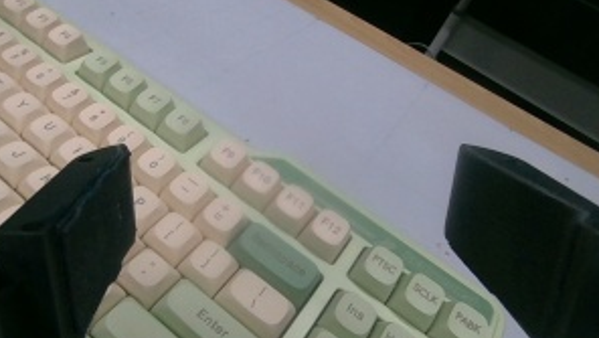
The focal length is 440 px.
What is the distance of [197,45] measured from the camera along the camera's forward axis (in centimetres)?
32.6

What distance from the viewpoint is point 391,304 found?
18.6cm

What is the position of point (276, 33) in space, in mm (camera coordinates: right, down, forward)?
(-21, -118, 379)

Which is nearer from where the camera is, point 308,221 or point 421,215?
point 308,221

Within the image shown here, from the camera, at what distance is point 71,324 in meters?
0.067

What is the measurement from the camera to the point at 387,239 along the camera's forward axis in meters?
0.208

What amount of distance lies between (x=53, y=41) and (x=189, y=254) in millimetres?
140

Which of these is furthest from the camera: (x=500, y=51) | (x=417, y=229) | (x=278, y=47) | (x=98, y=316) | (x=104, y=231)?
(x=500, y=51)

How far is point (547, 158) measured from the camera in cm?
37.9

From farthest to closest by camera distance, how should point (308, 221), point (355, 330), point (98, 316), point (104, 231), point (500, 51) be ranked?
point (500, 51) > point (308, 221) > point (355, 330) > point (98, 316) > point (104, 231)

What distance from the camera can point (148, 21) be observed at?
32.8 centimetres

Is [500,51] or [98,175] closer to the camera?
[98,175]

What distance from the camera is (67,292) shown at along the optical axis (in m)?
0.065

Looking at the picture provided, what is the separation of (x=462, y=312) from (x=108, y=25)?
0.289 meters

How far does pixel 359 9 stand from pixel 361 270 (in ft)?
5.686

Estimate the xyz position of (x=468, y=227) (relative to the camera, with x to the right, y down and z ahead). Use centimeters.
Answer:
(3.5, 1.2, 9.6)

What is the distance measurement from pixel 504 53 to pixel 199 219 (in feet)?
5.241

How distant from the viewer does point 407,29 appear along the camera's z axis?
65.94 inches

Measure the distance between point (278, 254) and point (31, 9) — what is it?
0.635ft

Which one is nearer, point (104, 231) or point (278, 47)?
point (104, 231)

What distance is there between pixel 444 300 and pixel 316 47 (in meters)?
0.255

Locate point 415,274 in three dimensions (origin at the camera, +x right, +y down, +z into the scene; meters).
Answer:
(0.047, 0.043, 0.187)

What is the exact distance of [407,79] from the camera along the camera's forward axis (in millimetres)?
395
